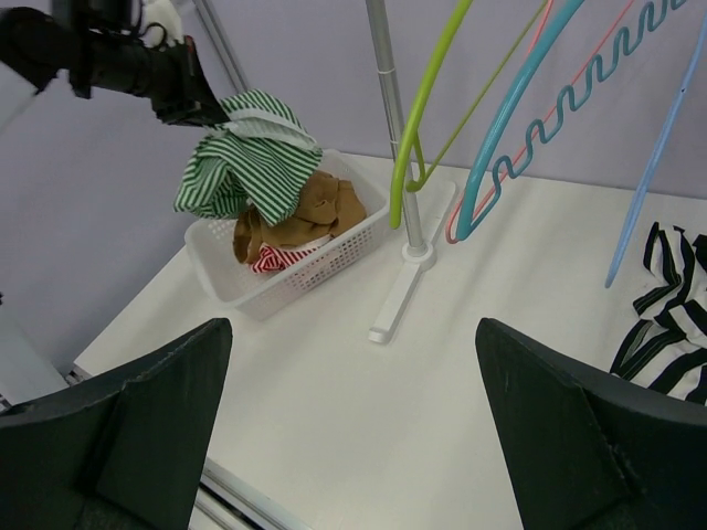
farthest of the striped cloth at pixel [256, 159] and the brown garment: brown garment
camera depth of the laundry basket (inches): 27
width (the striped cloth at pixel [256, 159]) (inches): 6
